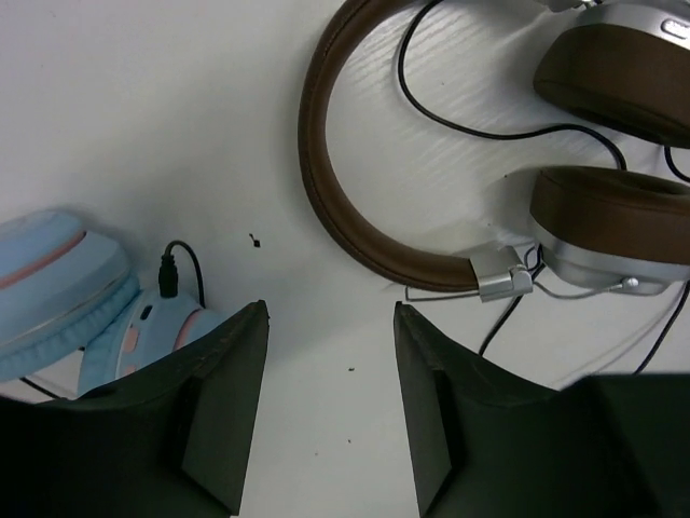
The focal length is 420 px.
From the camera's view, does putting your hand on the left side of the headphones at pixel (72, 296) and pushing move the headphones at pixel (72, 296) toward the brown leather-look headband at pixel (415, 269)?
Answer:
yes
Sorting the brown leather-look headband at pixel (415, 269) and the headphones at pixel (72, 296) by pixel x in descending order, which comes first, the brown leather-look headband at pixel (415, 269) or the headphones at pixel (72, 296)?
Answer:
the brown leather-look headband
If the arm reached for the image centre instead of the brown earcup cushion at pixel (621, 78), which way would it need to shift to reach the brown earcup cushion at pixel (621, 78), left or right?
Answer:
right
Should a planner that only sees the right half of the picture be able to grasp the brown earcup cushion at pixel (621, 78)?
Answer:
yes
